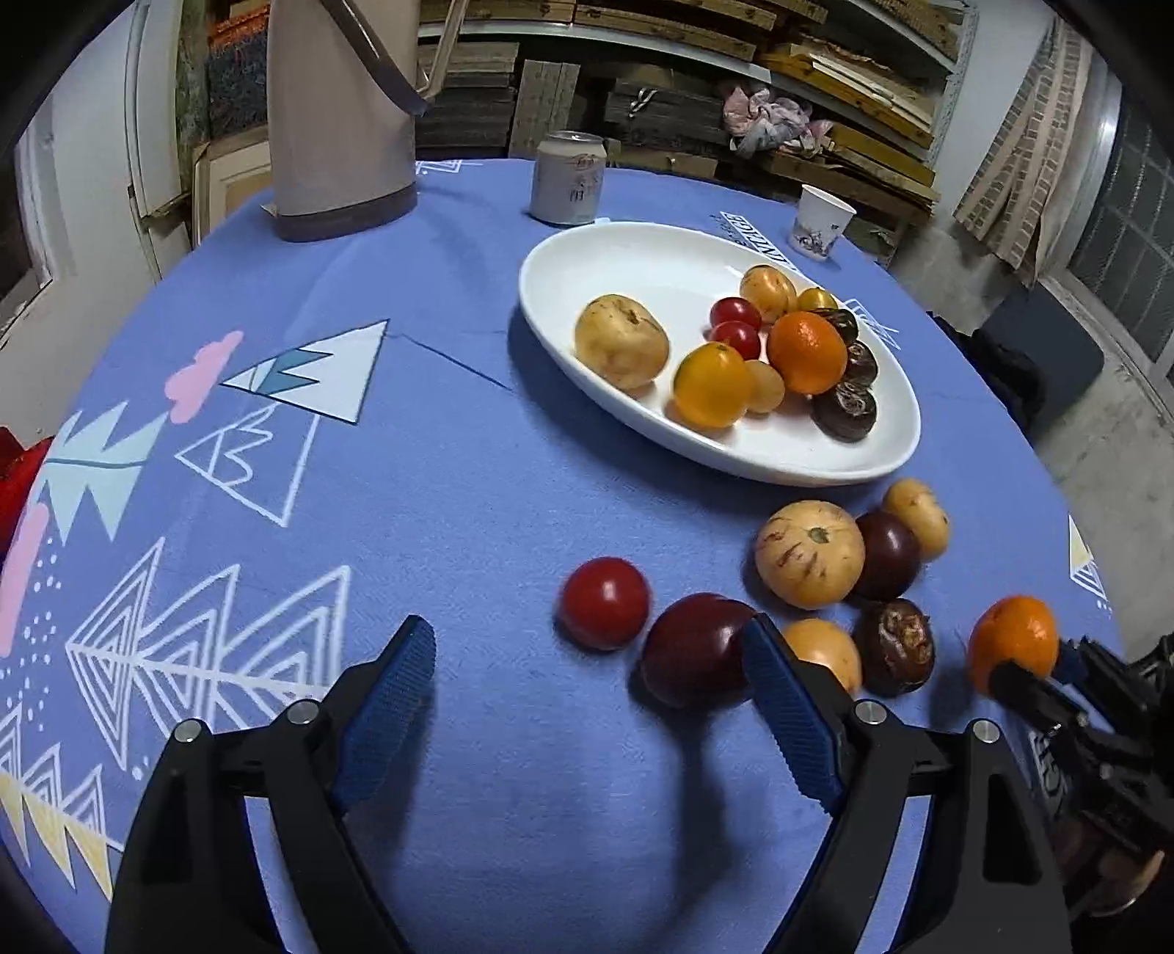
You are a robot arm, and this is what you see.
Q1. The red tomato at (605, 602): how wide? A rough figure will do.
A1. 3 centimeters.

Q2. Straight-line distance, the red tomato at (605, 602) to the yellow fruit at (825, 649)? A rough figure will do.
A2. 8 centimeters.

Q3. which one is more distant the dark plum at (690, 649) or the blue tablecloth at (469, 470)
A3. The blue tablecloth.

